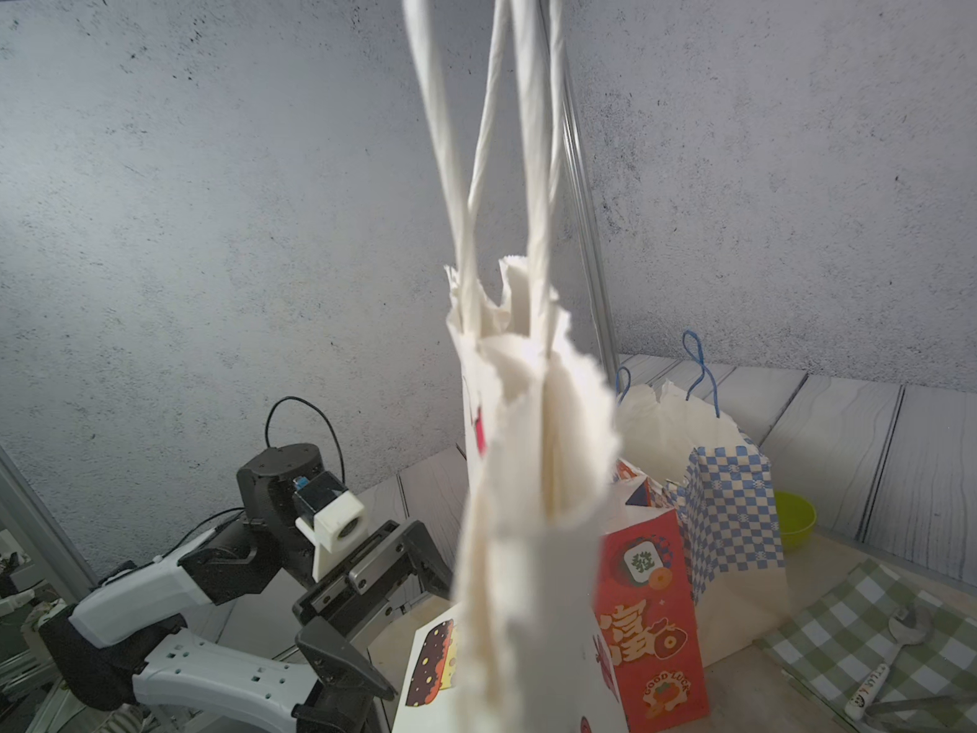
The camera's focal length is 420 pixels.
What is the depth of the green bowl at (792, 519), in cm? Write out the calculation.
True size ≈ 7.9 cm
Edge pixels: (793, 494), (802, 544)
Size in the image = sqrt((802 - 793)^2 + (544 - 494)^2) = 51 px
Distance from the camera = focal length * true size / size in the image = 420 * 7.9 / 51 = 65.1 cm
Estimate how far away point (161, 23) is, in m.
0.517
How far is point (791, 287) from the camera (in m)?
0.624
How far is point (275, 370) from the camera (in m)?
0.648
